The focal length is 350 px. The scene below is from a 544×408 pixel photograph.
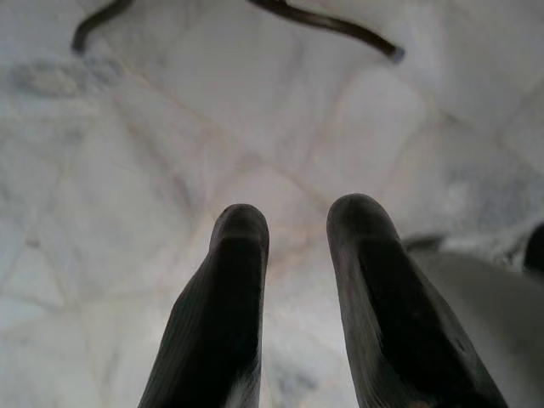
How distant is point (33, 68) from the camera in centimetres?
80.1

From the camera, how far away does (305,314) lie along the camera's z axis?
674mm

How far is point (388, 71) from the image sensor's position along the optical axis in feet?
2.075

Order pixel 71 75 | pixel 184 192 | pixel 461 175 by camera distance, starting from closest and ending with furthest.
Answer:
pixel 461 175 → pixel 184 192 → pixel 71 75

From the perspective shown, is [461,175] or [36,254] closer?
[461,175]

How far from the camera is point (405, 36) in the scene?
0.625m

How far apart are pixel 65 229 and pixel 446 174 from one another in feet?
2.573

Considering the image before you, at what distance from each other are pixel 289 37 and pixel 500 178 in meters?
0.461

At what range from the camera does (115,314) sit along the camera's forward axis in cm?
73.7

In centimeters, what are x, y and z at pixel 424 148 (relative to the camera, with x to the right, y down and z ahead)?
(27.1, -10.0, 62.3)

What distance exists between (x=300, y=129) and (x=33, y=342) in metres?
0.763

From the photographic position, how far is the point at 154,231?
707 mm

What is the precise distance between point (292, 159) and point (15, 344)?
0.763 m

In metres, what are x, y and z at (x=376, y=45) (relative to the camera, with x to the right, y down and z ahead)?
(0.172, -0.267, 0.582)

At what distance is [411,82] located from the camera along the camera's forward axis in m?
0.625

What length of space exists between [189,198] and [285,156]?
0.207 m

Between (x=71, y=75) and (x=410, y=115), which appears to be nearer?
(x=410, y=115)

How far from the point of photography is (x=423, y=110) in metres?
0.622

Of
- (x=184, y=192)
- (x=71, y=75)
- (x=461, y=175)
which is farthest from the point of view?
(x=71, y=75)

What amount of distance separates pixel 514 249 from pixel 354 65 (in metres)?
0.434

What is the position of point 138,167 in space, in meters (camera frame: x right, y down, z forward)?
(-0.275, -0.074, 0.711)

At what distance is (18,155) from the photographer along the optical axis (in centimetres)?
79.8
